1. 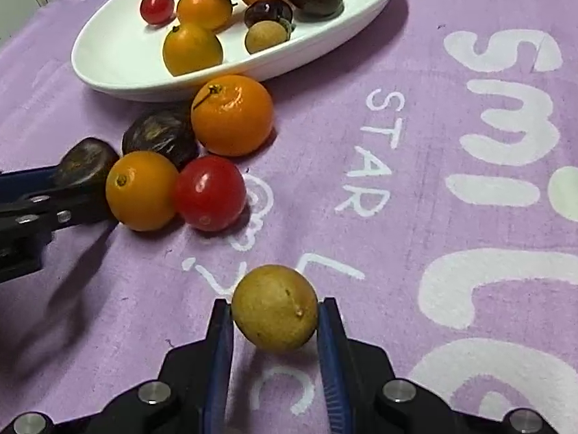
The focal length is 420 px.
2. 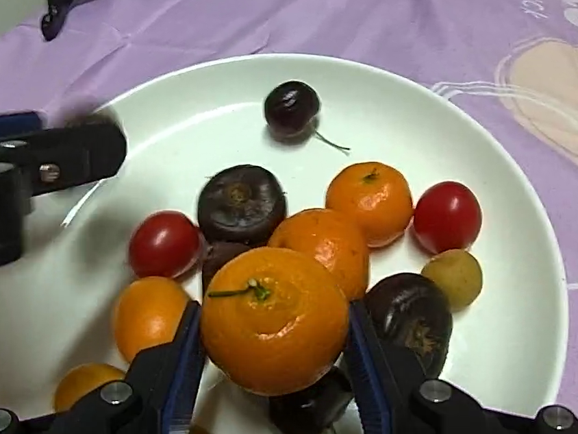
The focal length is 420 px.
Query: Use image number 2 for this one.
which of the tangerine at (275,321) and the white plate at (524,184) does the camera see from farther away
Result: the white plate
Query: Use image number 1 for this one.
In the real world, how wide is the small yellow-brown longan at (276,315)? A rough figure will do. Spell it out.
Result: one inch
